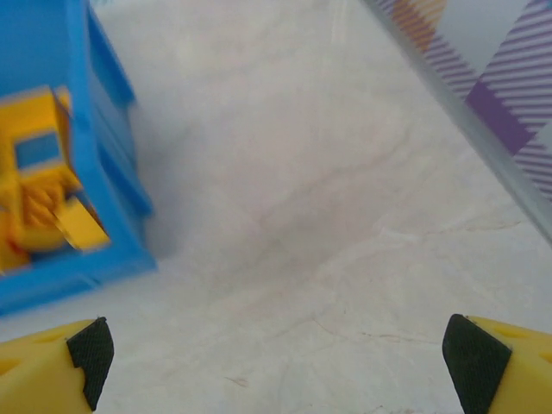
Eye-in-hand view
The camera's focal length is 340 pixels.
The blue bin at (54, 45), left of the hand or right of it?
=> left
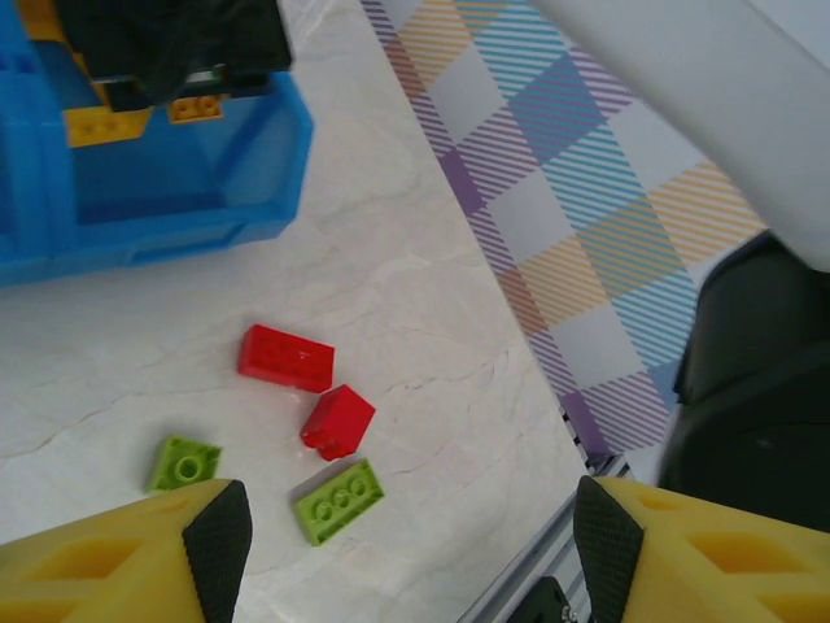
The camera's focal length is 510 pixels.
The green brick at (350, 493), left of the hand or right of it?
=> left
